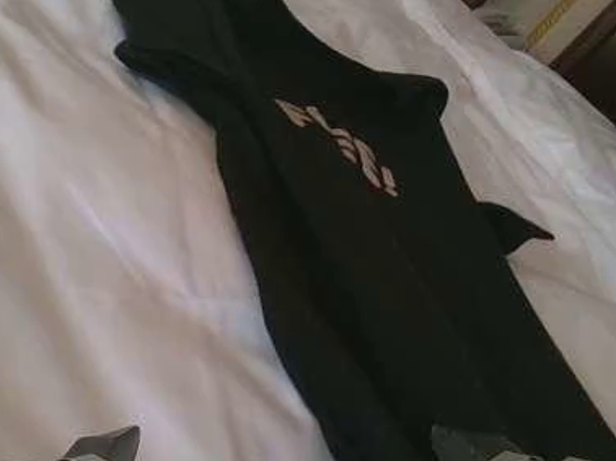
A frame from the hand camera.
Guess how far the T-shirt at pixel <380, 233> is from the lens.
approximately 41.9 centimetres

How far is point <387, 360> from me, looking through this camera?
approximately 34.0 centimetres

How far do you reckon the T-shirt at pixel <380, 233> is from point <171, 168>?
approximately 13.9 centimetres

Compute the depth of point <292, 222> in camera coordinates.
approximately 39.3 centimetres

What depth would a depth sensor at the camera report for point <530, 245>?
approximately 82.9 centimetres

